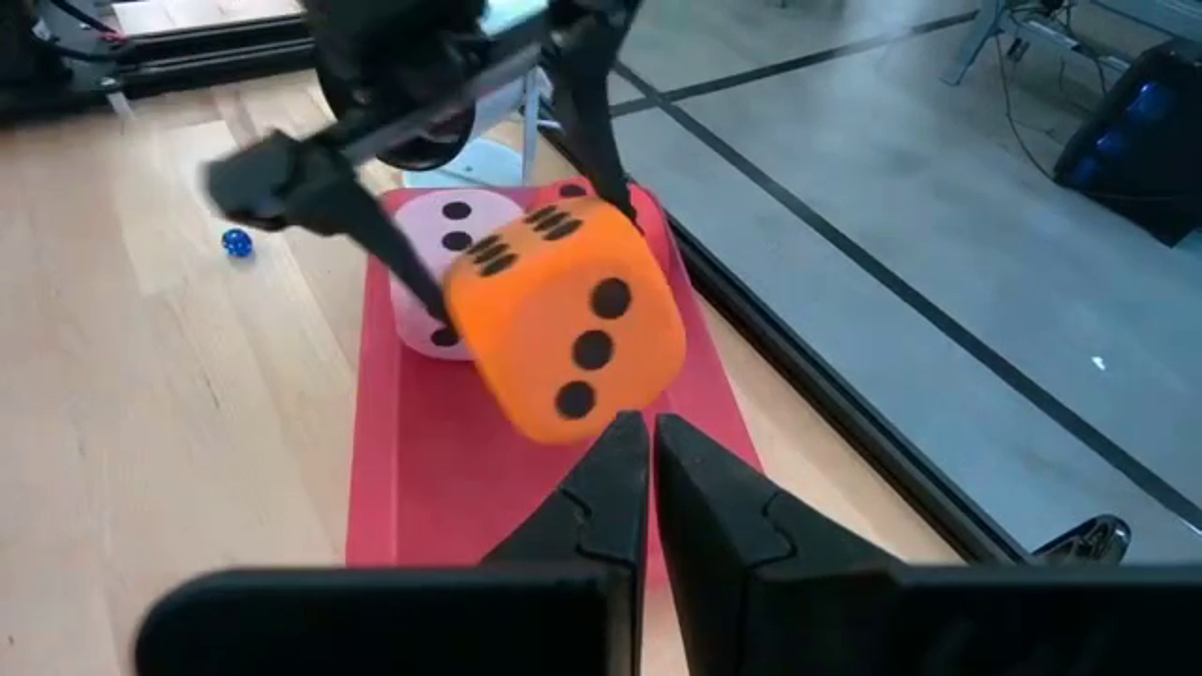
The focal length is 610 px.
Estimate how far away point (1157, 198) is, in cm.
209.3
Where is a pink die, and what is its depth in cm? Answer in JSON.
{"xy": [444, 218], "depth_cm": 35.3}
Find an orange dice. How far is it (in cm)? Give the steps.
Pixel: (560, 307)
Endpoints: (480, 369), (660, 268)
Size in pixels = √((660 - 480)² + (369 - 268)²) = 206 px
Real size ≈ 8.1 cm
Depth = focal length · real size / size in pixels = 610 · 8.1 / 206 = 24.0 cm
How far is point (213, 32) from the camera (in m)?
0.565
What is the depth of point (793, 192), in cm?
204.7
